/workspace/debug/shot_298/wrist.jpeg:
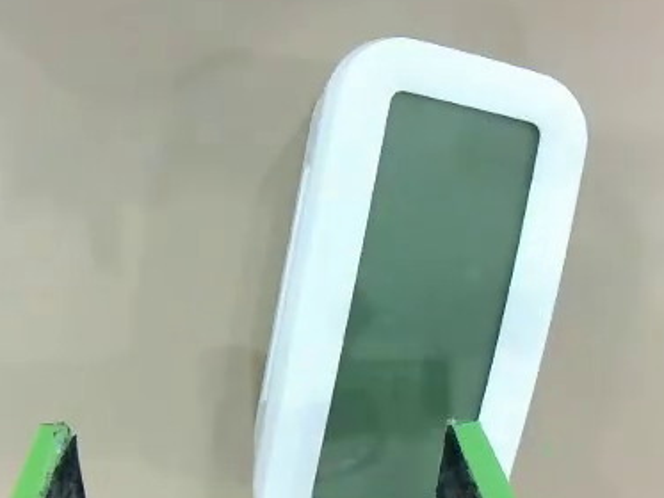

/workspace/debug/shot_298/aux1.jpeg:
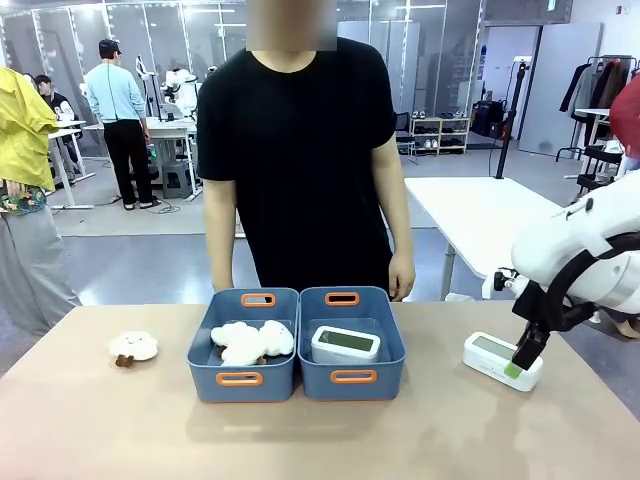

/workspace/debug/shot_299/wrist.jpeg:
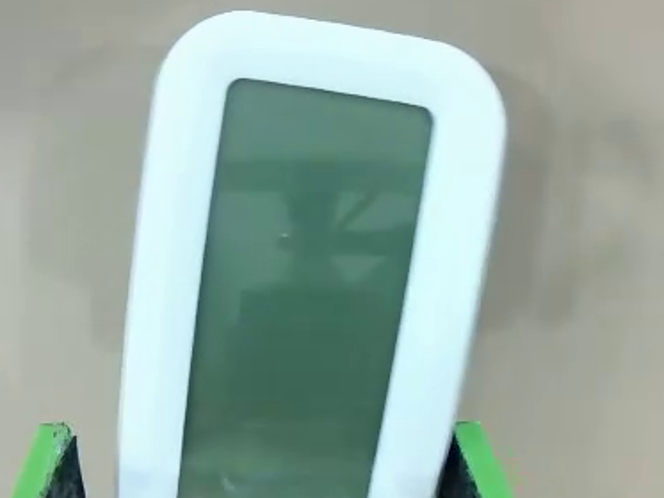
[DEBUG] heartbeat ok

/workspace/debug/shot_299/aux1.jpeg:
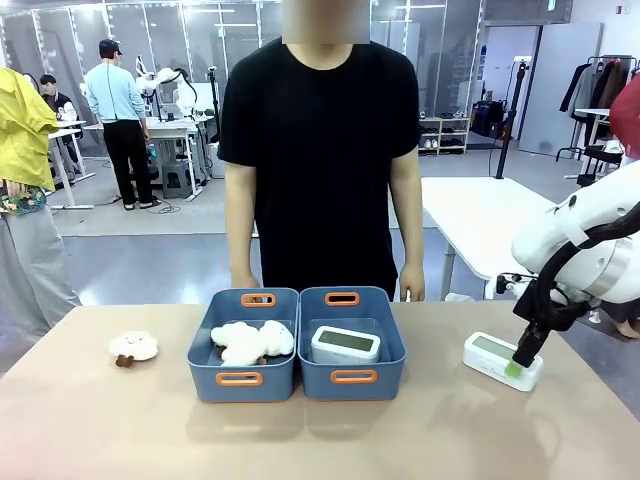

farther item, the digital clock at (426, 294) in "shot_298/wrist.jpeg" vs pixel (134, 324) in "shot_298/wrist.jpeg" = pixel (134, 324) in "shot_298/wrist.jpeg"
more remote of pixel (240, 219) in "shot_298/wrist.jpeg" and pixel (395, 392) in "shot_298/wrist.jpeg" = pixel (240, 219) in "shot_298/wrist.jpeg"
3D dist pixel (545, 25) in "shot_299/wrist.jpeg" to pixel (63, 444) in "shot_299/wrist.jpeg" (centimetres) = 15.9
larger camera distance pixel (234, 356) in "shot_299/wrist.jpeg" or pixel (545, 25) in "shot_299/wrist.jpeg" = pixel (545, 25) in "shot_299/wrist.jpeg"
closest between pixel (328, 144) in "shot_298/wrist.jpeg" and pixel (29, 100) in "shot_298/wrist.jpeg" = pixel (328, 144) in "shot_298/wrist.jpeg"
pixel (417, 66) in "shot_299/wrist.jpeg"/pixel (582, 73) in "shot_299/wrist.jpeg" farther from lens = pixel (582, 73) in "shot_299/wrist.jpeg"
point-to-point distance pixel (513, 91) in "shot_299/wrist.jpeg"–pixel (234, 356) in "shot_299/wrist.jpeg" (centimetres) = 10.1
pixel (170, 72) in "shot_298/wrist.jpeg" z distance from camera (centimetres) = 19.0
